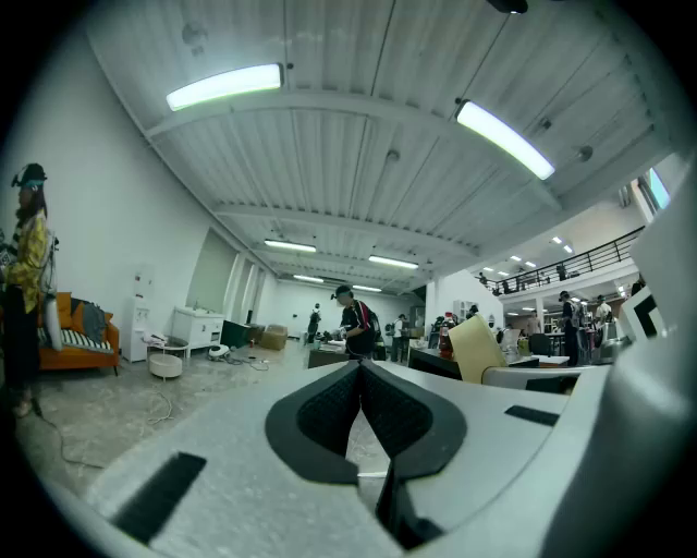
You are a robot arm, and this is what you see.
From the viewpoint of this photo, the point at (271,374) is 2.50 metres away.
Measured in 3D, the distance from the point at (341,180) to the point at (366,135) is 0.74 metres.
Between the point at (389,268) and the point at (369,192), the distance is 2.90 metres.
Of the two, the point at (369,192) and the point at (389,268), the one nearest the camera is the point at (369,192).
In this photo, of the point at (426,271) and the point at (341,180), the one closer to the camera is the point at (341,180).
